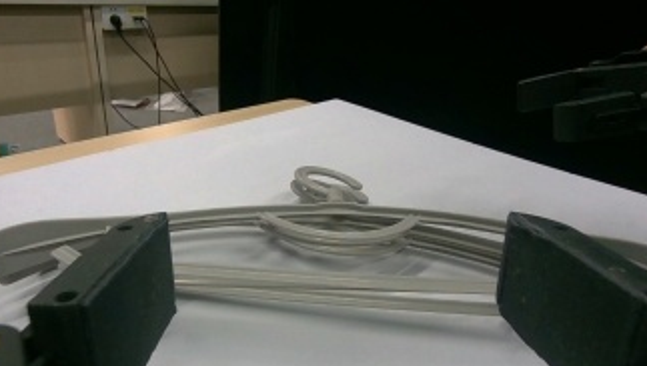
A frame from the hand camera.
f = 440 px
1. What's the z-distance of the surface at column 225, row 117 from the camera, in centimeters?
67.2 centimeters from the camera.
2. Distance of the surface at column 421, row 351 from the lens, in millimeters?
Maybe 265 millimeters.
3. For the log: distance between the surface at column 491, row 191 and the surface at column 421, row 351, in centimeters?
My estimate is 26.8 centimeters.
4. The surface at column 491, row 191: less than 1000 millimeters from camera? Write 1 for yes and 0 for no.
1
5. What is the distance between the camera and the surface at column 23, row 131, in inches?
Somewhere near 82.7 inches.
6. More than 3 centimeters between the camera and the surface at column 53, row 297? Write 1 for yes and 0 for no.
1
